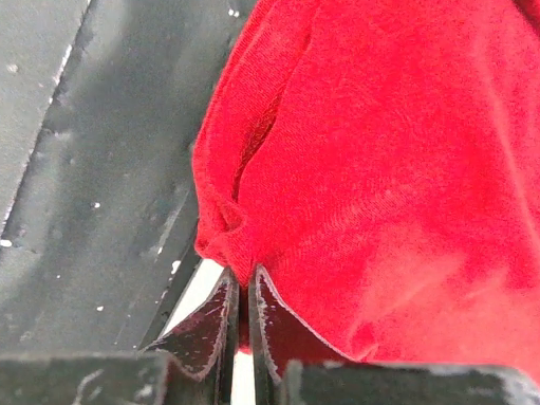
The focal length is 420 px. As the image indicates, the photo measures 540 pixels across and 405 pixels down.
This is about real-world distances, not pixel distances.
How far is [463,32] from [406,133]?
0.129ft

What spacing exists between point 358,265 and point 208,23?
0.334 feet

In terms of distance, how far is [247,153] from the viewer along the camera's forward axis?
0.146 m

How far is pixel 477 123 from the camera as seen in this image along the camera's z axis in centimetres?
15.9

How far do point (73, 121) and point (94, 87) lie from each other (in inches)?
0.50

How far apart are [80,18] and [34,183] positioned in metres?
0.053

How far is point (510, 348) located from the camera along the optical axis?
0.201 meters

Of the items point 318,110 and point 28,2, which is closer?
point 28,2

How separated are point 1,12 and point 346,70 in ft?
0.350

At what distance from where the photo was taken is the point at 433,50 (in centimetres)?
15.0

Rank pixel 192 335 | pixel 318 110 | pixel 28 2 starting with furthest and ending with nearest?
pixel 318 110, pixel 28 2, pixel 192 335

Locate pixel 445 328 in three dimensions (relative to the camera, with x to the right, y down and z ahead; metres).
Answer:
(0.079, 0.057, 0.186)

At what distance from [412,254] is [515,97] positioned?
0.241 ft

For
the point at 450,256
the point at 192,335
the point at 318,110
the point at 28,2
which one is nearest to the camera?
the point at 192,335

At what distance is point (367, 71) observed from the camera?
0.486 feet

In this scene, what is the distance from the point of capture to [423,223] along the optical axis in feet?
0.550

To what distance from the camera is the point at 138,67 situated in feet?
0.425

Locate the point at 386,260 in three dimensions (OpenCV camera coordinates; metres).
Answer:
(0.046, 0.023, 0.165)

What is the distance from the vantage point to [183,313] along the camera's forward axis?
0.164 metres

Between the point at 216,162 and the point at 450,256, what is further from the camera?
the point at 450,256

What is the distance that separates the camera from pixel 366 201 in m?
0.157

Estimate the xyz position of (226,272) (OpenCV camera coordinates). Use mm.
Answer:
(-14, 23, 134)
